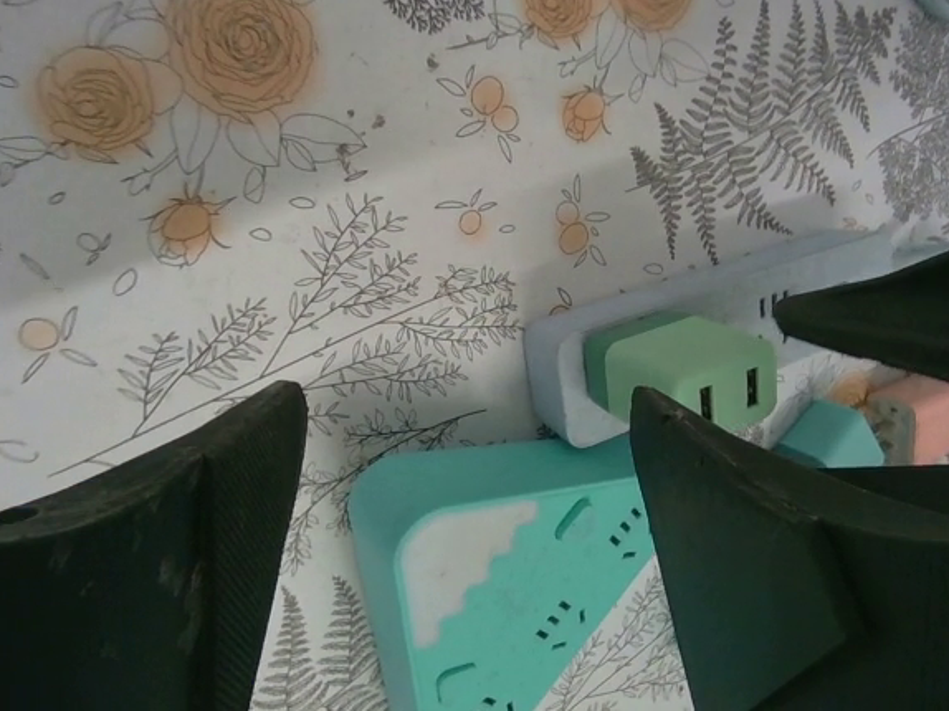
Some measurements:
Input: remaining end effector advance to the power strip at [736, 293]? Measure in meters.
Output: That'd be 0.083 m.
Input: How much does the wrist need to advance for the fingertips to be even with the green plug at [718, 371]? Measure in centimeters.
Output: 2.6 cm.
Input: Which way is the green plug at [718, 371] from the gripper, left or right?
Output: Should be right.
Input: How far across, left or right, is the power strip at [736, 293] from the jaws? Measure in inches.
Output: It comes to 4.0 in right.
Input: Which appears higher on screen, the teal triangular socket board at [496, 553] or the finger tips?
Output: The finger tips are higher in the photo.
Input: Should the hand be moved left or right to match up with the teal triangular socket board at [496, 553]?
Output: right
